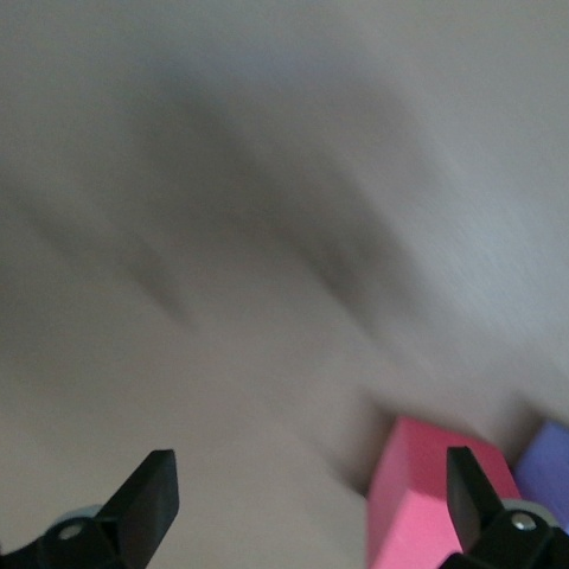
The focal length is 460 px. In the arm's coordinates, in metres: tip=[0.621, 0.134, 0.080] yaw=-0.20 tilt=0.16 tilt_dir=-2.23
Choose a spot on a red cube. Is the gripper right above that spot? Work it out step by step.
Red cube: at (429, 497)
Spot straight below the gripper: (332, 357)
Error right in the image ≈ 0.046 m
Error up in the image ≈ -0.041 m
Image right, in the arm's axes = (cos(yaw), sin(yaw)) = (cos(-0.20), sin(-0.20)) = (0.980, -0.199)
Image up, in the arm's axes = (-sin(yaw), cos(yaw)) = (0.199, 0.980)
Move = error right * image right + error up * image up = 0.046 * (0.980, -0.199) + (-0.041) * (0.199, 0.980) = (0.037, -0.049) m
Goal = tip + move = (0.621, 0.134) + (0.037, -0.049) = (0.658, 0.085) m
Length of the move = sqrt(0.037^2 + (-0.049)^2) = 0.061 m
Lined up (within 0.02 m)? 0.061 >= 0.02, so no
